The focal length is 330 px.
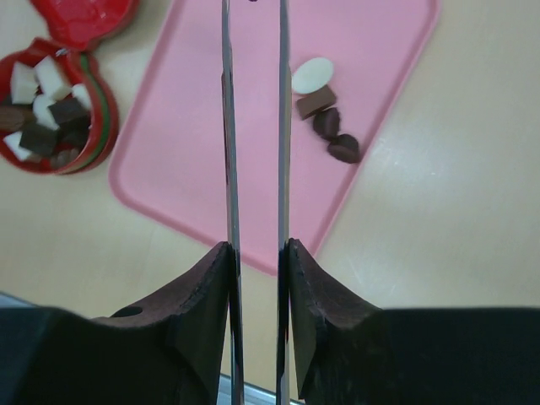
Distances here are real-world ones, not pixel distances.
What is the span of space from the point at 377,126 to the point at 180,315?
0.925 ft

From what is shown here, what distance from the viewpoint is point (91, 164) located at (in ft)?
1.068

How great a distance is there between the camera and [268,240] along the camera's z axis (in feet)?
1.091

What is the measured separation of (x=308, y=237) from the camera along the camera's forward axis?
0.329 metres

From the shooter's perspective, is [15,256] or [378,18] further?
[15,256]

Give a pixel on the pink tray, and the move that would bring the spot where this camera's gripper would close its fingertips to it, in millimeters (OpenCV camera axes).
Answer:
(194, 110), offset (-69, -110, 171)

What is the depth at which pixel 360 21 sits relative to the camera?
0.299m

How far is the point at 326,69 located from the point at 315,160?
0.267 ft

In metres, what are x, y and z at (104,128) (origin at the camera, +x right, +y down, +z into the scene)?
(-0.155, -0.071, 0.307)

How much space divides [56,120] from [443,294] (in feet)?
1.320

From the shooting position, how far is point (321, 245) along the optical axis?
32.8 cm

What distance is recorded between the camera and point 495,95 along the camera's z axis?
0.986ft

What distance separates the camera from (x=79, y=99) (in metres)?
0.307

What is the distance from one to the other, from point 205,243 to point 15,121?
209 millimetres

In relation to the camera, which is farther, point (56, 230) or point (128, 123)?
point (56, 230)

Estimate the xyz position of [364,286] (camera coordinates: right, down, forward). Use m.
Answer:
(0.094, 0.082, 0.334)

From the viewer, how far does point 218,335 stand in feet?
0.333

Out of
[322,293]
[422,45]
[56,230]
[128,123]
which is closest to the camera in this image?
[322,293]
